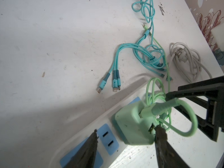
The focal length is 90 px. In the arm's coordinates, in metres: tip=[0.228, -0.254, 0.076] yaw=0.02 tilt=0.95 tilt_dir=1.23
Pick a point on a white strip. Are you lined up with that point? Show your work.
White strip: pixel (73, 145)
Spot straight below the gripper: (111, 133)
Error right in the image ≈ -0.044 m
Error up in the image ≈ -0.009 m
Image right, in the arm's axes = (cos(yaw), sin(yaw)) = (cos(0.02), sin(0.02)) = (1.000, 0.020)
Image up, in the arm's axes = (-sin(yaw), cos(yaw)) = (-0.020, 1.000)
Move = error right * image right + error up * image up = -0.044 * (1.000, 0.020) + (-0.009) * (-0.020, 1.000) = (-0.044, -0.010) m
Target = tip + move = (0.228, -0.254) + (-0.044, -0.010) = (0.184, -0.264) m
Length of the move = sqrt((-0.044)^2 + (-0.010)^2) = 0.045 m
Lined up (within 0.02 m)? 0.045 >= 0.02, so no
